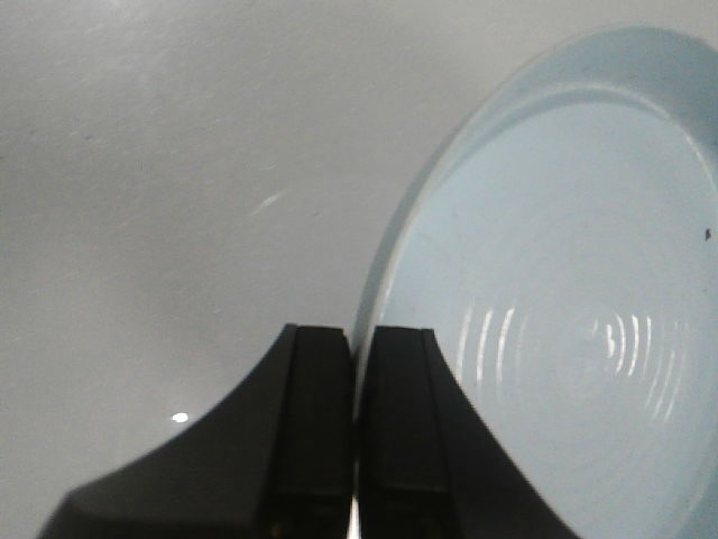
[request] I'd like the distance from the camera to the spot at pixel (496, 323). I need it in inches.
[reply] 6.0 in, roughly.
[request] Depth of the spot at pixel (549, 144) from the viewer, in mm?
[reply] 155 mm.
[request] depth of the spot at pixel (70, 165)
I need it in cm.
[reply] That's 20.6 cm.
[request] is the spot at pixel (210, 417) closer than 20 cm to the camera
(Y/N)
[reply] Y
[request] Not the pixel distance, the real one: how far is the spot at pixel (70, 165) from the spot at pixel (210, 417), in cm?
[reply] About 16.0 cm.
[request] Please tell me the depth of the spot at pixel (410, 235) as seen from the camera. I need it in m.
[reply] Depth: 0.139 m.
